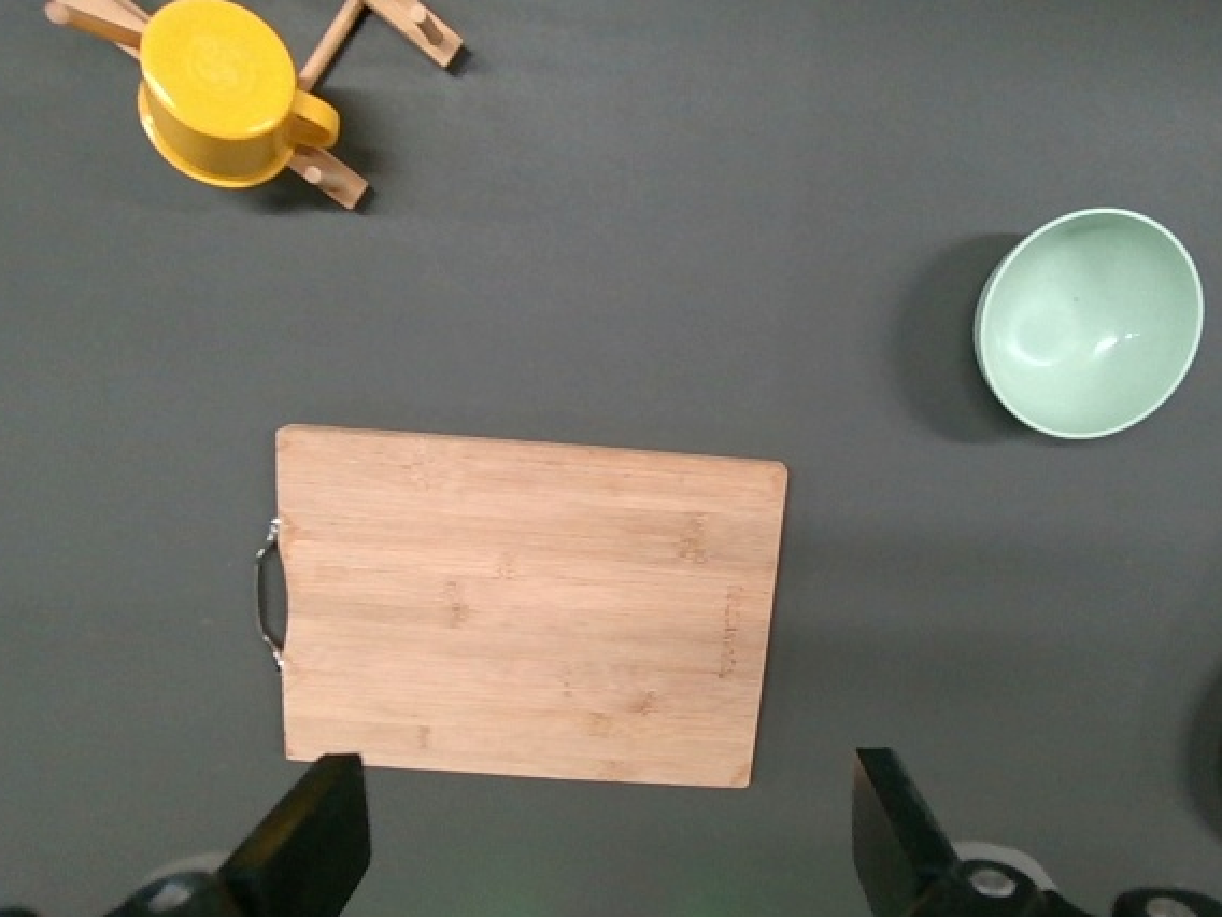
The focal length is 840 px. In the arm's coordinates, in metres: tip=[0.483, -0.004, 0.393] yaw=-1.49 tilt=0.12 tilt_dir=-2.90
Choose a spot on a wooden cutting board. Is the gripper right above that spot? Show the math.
Wooden cutting board: pixel (517, 608)
Going straight down, the gripper lands at: (637, 461)
Gap right in the picture ~ -0.084 m
Gap up in the picture ~ -0.100 m
Picture right, in the arm's axes = (cos(yaw), sin(yaw)) = (cos(-1.49), sin(-1.49)) = (0.081, -0.997)
Picture up, in the arm's axes = (-sin(yaw), cos(yaw)) = (0.997, 0.081)
Move = gap right * picture right + gap up * picture up = -0.084 * (0.081, -0.997) + (-0.100) * (0.997, 0.081) = (-0.107, 0.076) m
New position = tip + move = (0.483, -0.004) + (-0.107, 0.076) = (0.376, 0.072) m
Length of the move = sqrt((-0.107)**2 + 0.076**2) = 0.131 m
Lined up (within 0.02 m)? 0.131 >= 0.02, so no
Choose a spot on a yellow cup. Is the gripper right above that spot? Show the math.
Yellow cup: pixel (224, 113)
Going straight down, the gripper lands at: (637, 461)
Gap right in the picture ~ -0.197 m
Gap up in the picture ~ 0.195 m
Picture right, in the arm's axes = (cos(yaw), sin(yaw)) = (cos(-1.49), sin(-1.49)) = (0.081, -0.997)
Picture up, in the arm's axes = (-sin(yaw), cos(yaw)) = (0.997, 0.081)
Move = gap right * picture right + gap up * picture up = -0.197 * (0.081, -0.997) + 0.195 * (0.997, 0.081) = (0.178, 0.212) m
New position = tip + move = (0.483, -0.004) + (0.178, 0.212) = (0.661, 0.208) m
Length of the move = sqrt(0.178**2 + 0.212**2) = 0.277 m
Lined up (within 0.02 m)? 0.277 >= 0.02, so no
